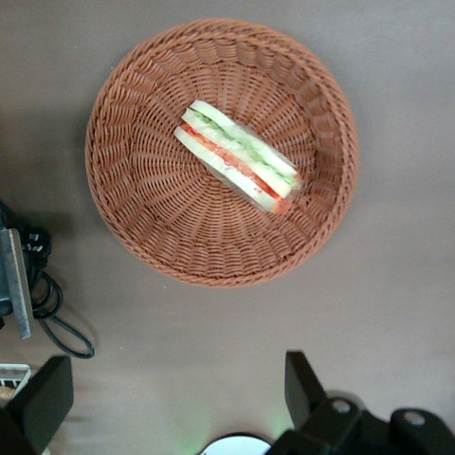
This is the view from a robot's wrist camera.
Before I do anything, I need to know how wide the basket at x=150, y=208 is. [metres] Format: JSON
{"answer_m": 0.285}

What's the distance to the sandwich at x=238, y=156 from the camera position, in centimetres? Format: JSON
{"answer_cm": 35.0}

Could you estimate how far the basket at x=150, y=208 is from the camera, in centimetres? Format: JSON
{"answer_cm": 46.1}

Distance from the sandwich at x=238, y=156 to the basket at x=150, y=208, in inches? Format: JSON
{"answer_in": 6.3}

